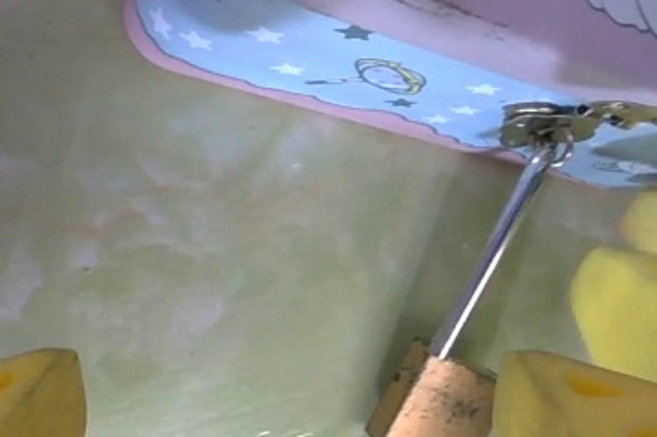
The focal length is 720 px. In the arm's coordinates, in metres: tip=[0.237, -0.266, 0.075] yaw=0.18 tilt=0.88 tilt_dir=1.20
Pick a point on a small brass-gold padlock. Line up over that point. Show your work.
Small brass-gold padlock: at (432, 417)
Going straight down, the gripper lands at: (128, 311)
Offset right in the image ≈ 0.068 m
Offset up in the image ≈ -0.025 m
Image right, in the arm's axes = (cos(yaw), sin(yaw)) = (cos(0.18), sin(0.18)) = (0.984, 0.179)
Image up, in the arm's axes = (-sin(yaw), cos(yaw)) = (-0.179, 0.984)
Move = offset right · image right + offset up · image up = 0.068 · (0.984, 0.179) + (-0.025) · (-0.179, 0.984) = (0.071, -0.012) m
Target = tip + move = (0.237, -0.266) + (0.071, -0.012) = (0.308, -0.278) m
Length of the move = √(0.071² + (-0.012)²) = 0.072 m
Lined up already (within 0.02 m)? 0.072 ≥ 0.02, so no
